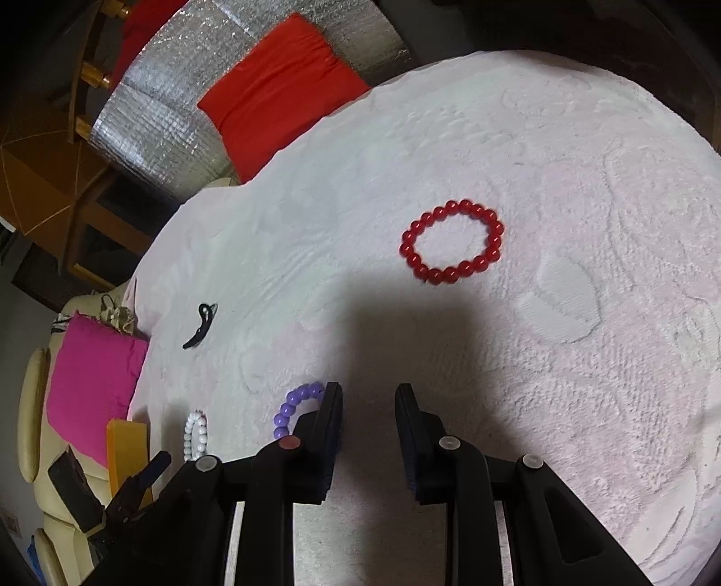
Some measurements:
Between the surface at x=449, y=203 and the surface at x=594, y=330, how far is it?
11.8 cm
How far is the surface at x=488, y=432 from where the picture was taken?
11.0 cm
how far away is the surface at x=217, y=109 from the surface at x=265, y=242
66.4 cm
Depth estimate for the surface at x=513, y=339, please.
12.2 cm
How far is the surface at x=436, y=468 from me, looking through this camera?
7.4 cm
The surface at x=513, y=339 from the surface at x=488, y=432, distance?
4.6 cm
